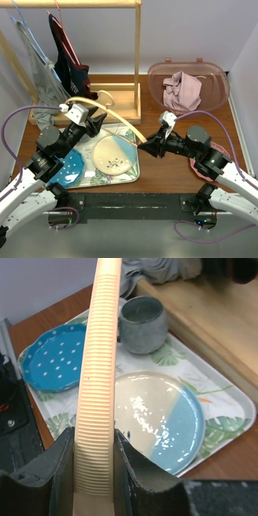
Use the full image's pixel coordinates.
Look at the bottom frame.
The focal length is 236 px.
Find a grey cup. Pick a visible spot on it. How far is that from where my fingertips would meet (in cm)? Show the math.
Where the fingertips would meet: pixel (93, 433), depth ≈ 14.9 cm
Grey cup: pixel (142, 324), depth ≈ 41.1 cm
Forward = object depth - fingertip depth = 41.1 - 14.9 = 26.2 cm
Right of the fingertips ≈ 8.3 cm
Down from the fingertips ≈ -16.0 cm
Total distance = sqrt(forward^2 + right^2 + down^2) = sqrt(26.2^2 + 8.3^2 + (-16.0)^2) = 31.8 cm
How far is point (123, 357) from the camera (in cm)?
49.7
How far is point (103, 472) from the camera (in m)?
0.114
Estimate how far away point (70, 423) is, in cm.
45.2
